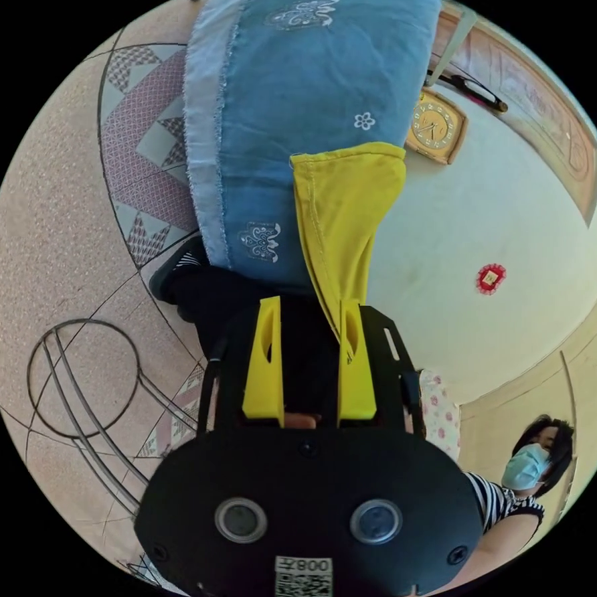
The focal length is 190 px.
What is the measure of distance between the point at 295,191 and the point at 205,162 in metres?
0.253

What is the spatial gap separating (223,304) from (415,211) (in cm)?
150.9

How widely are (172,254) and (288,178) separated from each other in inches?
25.30

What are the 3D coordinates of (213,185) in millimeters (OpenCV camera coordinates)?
(-197, -258, 364)

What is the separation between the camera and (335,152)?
0.224 m

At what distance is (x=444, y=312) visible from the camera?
1.648m

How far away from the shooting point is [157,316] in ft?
2.359

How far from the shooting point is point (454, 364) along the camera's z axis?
6.705 ft

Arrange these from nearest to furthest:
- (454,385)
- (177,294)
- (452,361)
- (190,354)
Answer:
1. (177,294)
2. (190,354)
3. (452,361)
4. (454,385)

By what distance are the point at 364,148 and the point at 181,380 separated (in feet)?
4.628

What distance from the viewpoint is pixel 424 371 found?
231.7 centimetres

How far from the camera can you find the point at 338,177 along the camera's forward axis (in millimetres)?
241

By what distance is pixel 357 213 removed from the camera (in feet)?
0.884

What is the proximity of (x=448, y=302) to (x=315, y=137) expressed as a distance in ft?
6.671

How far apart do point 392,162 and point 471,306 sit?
2.076 meters

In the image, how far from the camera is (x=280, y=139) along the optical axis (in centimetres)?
25.0

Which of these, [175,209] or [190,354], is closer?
[175,209]

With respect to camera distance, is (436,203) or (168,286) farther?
(436,203)

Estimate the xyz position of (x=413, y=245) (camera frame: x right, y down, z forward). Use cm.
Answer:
(98.2, -46.4, 140.1)

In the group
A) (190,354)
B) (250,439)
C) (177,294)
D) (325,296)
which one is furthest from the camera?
(190,354)

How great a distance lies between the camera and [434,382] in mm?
2215

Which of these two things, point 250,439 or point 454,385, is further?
point 454,385

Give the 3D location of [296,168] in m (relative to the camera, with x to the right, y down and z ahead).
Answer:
(-0.006, -0.189, 0.237)
